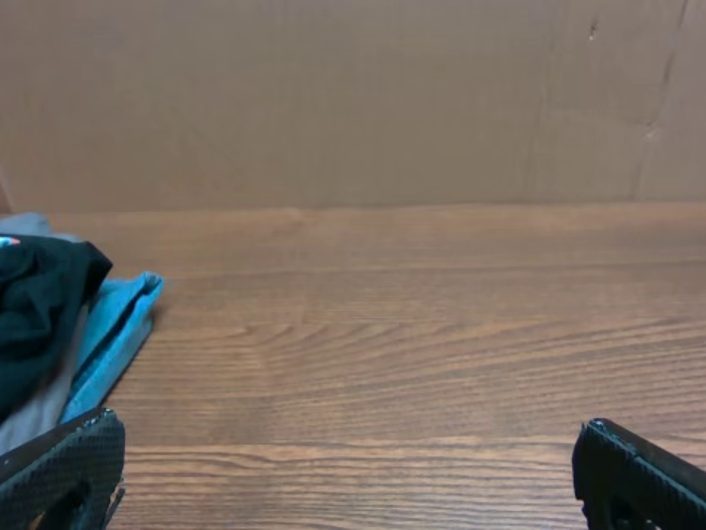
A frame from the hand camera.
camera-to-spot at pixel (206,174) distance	60cm
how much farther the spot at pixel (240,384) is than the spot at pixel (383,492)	8cm
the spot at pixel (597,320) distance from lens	40cm
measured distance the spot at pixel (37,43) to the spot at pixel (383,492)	57cm
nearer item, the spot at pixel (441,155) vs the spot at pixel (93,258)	The spot at pixel (93,258)
